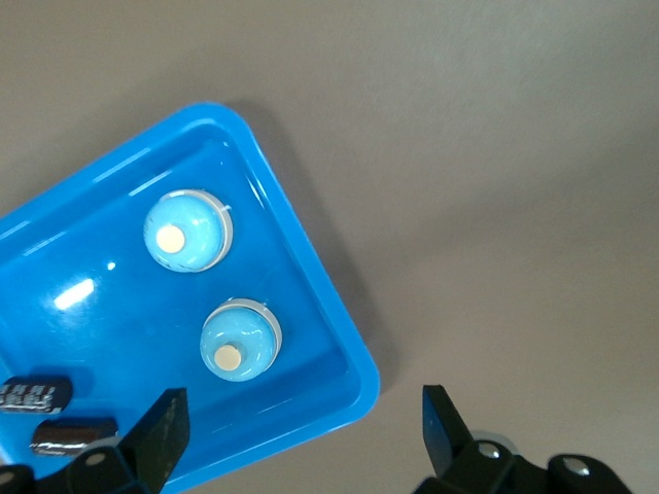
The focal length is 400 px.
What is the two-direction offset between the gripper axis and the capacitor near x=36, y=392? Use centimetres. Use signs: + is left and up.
[23.6, -8.1]
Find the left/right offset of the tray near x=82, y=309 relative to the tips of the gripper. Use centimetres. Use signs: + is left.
20.3
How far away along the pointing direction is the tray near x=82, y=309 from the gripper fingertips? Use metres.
0.179
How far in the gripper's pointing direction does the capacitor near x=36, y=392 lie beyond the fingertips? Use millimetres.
162
